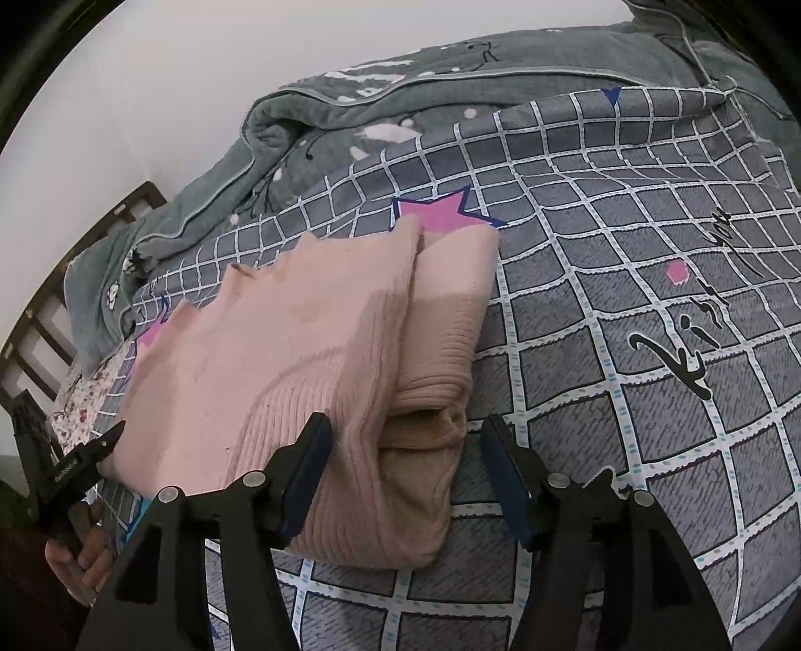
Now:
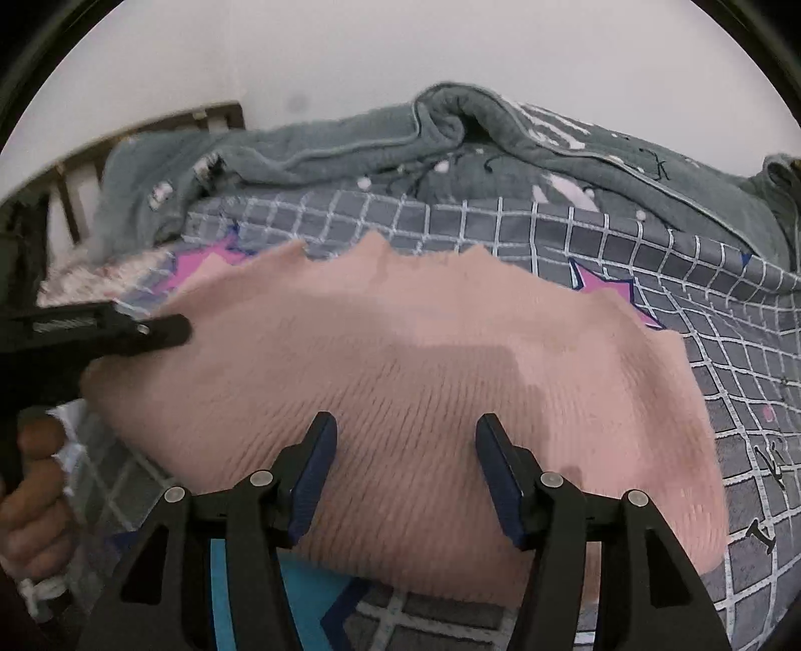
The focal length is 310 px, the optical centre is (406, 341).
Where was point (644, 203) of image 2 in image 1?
[468, 100]
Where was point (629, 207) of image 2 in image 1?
[455, 112]
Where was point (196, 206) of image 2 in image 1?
[136, 295]
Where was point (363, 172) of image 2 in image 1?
[230, 210]
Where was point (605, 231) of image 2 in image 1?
[420, 153]
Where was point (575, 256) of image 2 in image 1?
[408, 191]
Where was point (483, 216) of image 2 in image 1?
[318, 200]
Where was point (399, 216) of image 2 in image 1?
[262, 234]
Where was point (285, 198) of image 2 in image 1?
[186, 261]
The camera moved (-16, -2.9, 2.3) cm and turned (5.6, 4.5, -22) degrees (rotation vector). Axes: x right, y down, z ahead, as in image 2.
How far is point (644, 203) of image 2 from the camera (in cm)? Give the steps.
Match in image 1: (468, 100)
Lens distortion: too large to triangulate
Depth: about 27.4 cm
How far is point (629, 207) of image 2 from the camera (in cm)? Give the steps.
Match in image 1: (455, 112)
Lens distortion: too large to triangulate
Depth: about 28.4 cm
